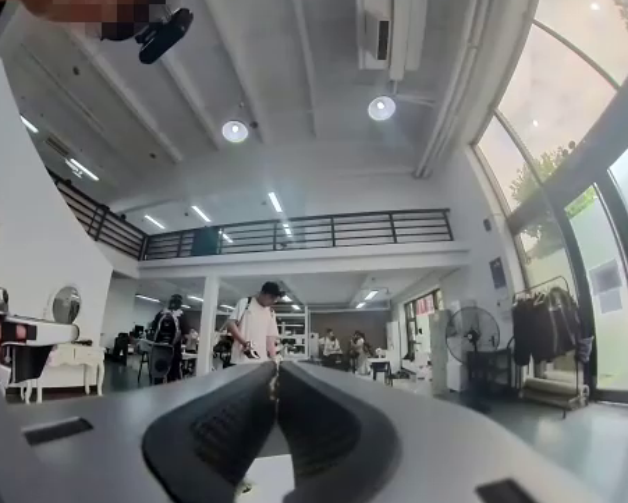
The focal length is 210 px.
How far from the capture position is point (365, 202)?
4814 millimetres

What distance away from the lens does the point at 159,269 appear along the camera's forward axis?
429.2cm

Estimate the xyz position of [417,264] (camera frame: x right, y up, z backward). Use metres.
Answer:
(1.968, -0.222, -3.899)

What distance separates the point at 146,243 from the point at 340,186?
5570mm

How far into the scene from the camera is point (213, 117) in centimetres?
451.7

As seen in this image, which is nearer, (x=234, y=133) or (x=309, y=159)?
(x=234, y=133)

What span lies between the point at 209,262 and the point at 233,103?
12.714ft

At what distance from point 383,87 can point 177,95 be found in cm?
468.9

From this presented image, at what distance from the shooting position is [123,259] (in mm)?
3903

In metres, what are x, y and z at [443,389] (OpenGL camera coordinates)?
(2.833, -2.812, -3.664)

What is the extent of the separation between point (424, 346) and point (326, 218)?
4751mm

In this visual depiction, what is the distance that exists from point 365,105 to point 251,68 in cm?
260.5

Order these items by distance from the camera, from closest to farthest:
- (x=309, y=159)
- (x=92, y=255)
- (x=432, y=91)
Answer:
(x=92, y=255), (x=432, y=91), (x=309, y=159)

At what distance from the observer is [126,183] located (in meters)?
5.869

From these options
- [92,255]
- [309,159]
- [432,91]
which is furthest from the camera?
[309,159]

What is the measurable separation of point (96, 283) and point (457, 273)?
6.689 meters

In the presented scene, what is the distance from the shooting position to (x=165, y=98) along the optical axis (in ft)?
12.114

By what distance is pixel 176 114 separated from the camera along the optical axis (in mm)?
4180

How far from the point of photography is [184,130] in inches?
182.70

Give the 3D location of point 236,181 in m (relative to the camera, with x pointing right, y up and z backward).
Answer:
(-2.118, 1.973, -5.427)

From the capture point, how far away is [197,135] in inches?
192.93

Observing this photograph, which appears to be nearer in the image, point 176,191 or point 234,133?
point 234,133

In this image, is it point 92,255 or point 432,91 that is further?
point 432,91
